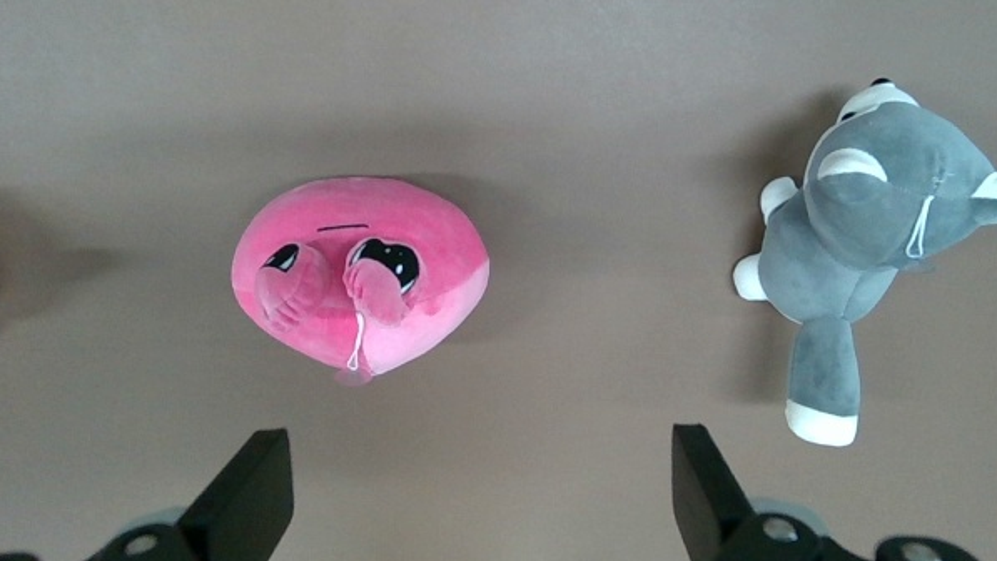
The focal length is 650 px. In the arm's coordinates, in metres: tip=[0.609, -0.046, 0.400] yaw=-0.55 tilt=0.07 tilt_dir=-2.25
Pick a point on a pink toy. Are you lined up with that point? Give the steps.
Pink toy: pixel (359, 271)
Going straight down, the gripper lands at: (511, 188)
Offset right in the image ≈ -0.087 m
Offset up in the image ≈ -0.021 m
Image right, in the arm's axes = (cos(yaw), sin(yaw)) = (cos(-0.55), sin(-0.55)) = (0.853, -0.523)
Image up, in the arm's axes = (-sin(yaw), cos(yaw)) = (0.523, 0.853)
Move = offset right * image right + offset up * image up = -0.087 * (0.853, -0.523) + (-0.021) * (0.523, 0.853) = (-0.085, 0.028) m
Target = tip + move = (0.609, -0.046) + (-0.085, 0.028) = (0.524, -0.018) m
Length of the move = sqrt((-0.085)^2 + 0.028^2) = 0.089 m
Lined up (within 0.02 m)? 0.089 >= 0.02, so no
